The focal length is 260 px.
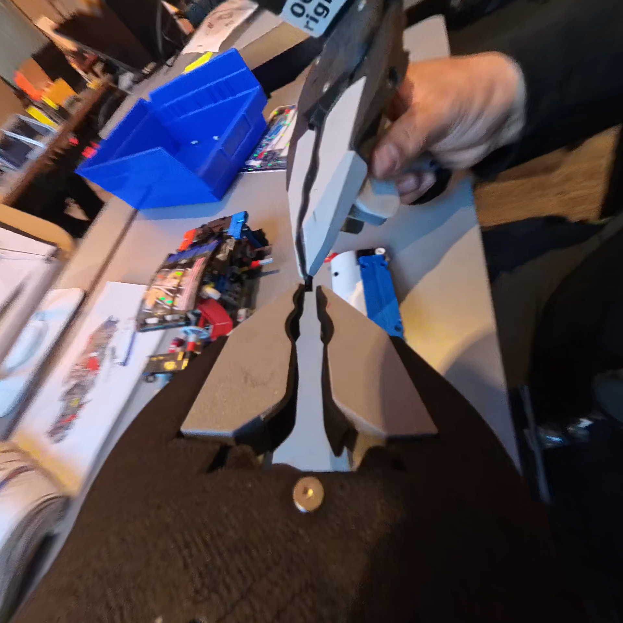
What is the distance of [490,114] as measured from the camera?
166 mm

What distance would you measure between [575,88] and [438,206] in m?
0.10

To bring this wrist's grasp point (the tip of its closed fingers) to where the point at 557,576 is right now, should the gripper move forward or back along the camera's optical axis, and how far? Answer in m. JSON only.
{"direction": "back", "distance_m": 0.109}

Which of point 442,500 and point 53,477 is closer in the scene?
point 442,500

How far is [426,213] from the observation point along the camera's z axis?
0.24m

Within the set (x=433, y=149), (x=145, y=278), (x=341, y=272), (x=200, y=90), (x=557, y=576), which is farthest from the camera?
(x=200, y=90)

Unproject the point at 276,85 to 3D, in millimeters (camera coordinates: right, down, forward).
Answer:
(-69, -449, 520)

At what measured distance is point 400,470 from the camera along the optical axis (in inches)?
2.33

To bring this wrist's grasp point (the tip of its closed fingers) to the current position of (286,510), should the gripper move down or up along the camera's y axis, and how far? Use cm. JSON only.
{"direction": "down", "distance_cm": 5.1}

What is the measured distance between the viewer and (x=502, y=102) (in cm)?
16.5

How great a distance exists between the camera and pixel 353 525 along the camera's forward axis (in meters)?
0.05

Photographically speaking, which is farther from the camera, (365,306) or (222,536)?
(365,306)

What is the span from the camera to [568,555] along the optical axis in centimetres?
14.4

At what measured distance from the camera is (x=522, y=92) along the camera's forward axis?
16.9cm

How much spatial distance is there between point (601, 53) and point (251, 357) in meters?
0.28

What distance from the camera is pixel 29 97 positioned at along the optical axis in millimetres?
3500

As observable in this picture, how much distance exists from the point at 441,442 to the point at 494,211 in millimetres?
1149

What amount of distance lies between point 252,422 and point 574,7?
29.2cm

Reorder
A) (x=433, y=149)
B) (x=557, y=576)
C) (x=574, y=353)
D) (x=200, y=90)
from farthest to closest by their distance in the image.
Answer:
(x=200, y=90) → (x=433, y=149) → (x=574, y=353) → (x=557, y=576)

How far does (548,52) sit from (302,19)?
15.5 centimetres

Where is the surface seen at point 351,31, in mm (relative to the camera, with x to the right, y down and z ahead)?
(23, -158, 147)

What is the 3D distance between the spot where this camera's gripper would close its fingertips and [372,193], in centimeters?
6.8

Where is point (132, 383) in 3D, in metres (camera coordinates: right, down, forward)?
(-0.206, 0.083, 0.301)

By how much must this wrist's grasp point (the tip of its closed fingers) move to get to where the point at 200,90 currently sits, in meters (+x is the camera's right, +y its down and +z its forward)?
(-0.197, -0.377, 0.311)

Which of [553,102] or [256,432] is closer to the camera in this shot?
[256,432]

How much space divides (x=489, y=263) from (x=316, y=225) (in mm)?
243

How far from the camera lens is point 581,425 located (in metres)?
0.14
